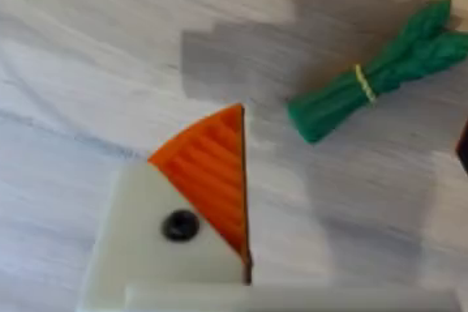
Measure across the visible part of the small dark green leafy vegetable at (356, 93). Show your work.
True size ≈ 9.3 cm
Endpoints: (300, 134), (447, 29)
Size in the image = √((447 − 300)² + (134 − 29)²) = 181 px
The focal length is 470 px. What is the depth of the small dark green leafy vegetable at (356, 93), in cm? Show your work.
Distance = focal length × true size / size in the image = 470 × 9.3 / 181 = 24.1 cm
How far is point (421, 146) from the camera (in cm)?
27.3
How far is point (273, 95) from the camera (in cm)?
27.0
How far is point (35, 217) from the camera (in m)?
0.327
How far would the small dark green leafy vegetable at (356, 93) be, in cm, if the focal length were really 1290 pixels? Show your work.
Distance = focal length × true size / size in the image = 1290 × 9.3 / 181 = 66.3 cm
